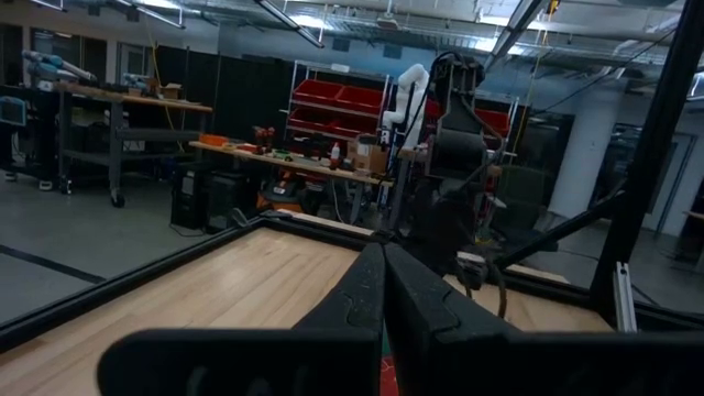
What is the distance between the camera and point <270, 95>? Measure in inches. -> approximately 178.8 in
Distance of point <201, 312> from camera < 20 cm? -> no
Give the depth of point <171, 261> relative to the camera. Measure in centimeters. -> approximately 54.3 cm
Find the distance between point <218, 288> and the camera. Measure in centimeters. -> approximately 51.9 cm
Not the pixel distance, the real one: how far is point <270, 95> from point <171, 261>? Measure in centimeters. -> approximately 432.5 cm
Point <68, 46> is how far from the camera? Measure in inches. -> approximately 184.1 in
